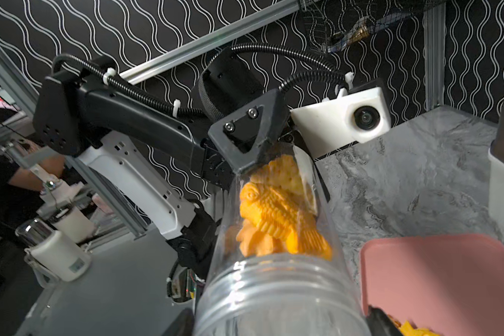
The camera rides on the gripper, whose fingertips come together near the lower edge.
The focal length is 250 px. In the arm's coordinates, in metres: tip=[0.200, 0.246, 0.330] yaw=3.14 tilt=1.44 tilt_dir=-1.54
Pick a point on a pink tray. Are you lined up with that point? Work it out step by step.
Pink tray: pixel (447, 283)
Where the gripper would land if lowered vertically: (283, 325)
Gap right in the image: about 0.173 m
Gap up in the image: about 0.188 m
Image right, in the arm's axes = (cos(yaw), sin(yaw)) = (cos(3.14), sin(3.14)) = (-1.000, 0.002)
Image up, in the arm's axes = (-sin(yaw), cos(yaw)) = (-0.002, -1.000)
Move = gap right * image right + gap up * image up = 0.173 * (-1.000, 0.002) + 0.188 * (-0.002, -1.000) = (-0.173, -0.188) m
Target = tip + move = (0.200, 0.246) + (-0.173, -0.188) = (0.027, 0.058) m
Distance to move = sqrt((-0.173)^2 + (-0.188)^2) = 0.255 m
Lined up (within 0.02 m)? 0.255 >= 0.02, so no
